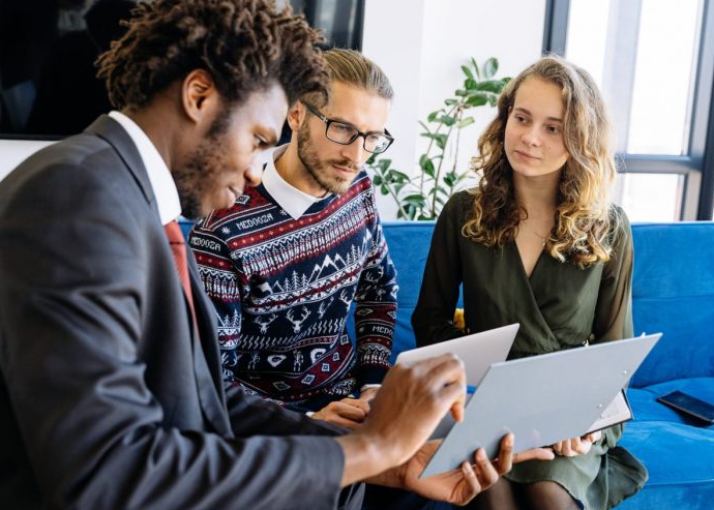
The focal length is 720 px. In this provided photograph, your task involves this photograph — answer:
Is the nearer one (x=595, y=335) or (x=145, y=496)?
(x=145, y=496)

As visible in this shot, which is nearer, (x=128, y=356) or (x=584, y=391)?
(x=128, y=356)

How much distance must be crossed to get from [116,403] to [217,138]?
376mm

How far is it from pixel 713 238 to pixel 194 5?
194cm

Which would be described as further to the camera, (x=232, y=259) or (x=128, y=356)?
(x=232, y=259)

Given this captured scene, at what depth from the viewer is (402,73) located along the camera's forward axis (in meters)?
3.41

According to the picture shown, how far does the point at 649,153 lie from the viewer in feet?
14.7

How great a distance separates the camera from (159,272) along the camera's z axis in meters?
0.85

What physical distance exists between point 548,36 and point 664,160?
3.54 ft

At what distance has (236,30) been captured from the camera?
3.06 ft

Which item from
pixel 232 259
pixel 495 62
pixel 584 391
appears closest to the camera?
pixel 584 391

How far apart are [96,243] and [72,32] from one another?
246 centimetres

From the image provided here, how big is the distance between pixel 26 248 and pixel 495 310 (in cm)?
123

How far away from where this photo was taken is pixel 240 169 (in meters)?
1.00

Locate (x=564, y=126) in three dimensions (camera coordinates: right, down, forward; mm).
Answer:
(494, -305, 1724)

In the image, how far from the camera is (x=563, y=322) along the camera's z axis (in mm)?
1742

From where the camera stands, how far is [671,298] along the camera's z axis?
89.8 inches

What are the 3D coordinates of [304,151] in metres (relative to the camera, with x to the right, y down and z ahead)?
(-0.11, -0.22, 1.56)

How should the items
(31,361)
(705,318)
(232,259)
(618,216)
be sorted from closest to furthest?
1. (31,361)
2. (232,259)
3. (618,216)
4. (705,318)

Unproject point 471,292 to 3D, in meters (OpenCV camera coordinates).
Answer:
(0.28, 0.09, 1.79)

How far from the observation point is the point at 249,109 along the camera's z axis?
95cm

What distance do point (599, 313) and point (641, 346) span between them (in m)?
0.63

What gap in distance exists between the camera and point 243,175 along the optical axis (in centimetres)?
104
